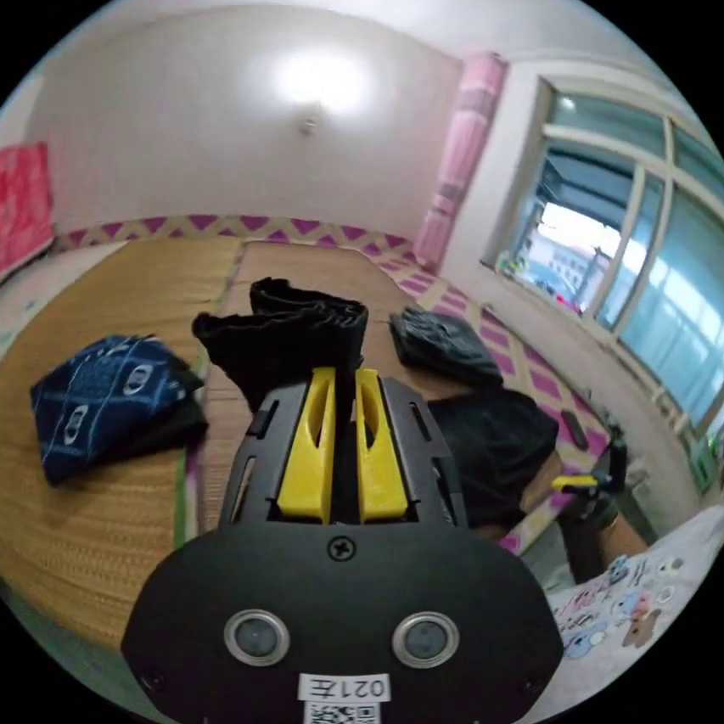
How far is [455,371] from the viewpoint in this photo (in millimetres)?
747

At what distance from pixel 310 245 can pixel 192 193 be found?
3.423ft

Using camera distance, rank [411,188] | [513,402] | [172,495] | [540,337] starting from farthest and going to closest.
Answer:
[411,188] → [540,337] → [513,402] → [172,495]

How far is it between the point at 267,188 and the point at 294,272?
941 mm

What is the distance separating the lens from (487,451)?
0.514 metres

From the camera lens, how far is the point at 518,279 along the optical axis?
1.433m

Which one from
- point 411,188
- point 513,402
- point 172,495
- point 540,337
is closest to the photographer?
point 172,495

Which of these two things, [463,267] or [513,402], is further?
[463,267]

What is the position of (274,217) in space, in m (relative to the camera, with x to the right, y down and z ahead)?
(-0.683, -1.148, 1.604)

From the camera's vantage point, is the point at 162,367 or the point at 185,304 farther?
the point at 185,304

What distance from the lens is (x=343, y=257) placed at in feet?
5.392

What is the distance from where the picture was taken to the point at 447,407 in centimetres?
62.4

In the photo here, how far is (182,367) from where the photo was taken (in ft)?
1.424

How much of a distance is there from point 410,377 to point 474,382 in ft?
0.770

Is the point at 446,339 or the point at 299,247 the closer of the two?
the point at 446,339

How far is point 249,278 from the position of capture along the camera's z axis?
99.9 centimetres

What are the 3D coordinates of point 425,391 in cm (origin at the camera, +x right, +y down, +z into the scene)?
(18.9, 8.7, 68.6)

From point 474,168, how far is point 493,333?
4.797 feet

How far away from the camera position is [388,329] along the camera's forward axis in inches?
36.38

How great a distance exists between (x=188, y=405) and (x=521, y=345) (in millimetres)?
1625

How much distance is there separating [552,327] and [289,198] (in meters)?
2.075

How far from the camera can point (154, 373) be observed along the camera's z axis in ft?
1.192

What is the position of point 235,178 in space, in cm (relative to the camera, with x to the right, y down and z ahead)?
(-91.2, -135.5, 127.9)
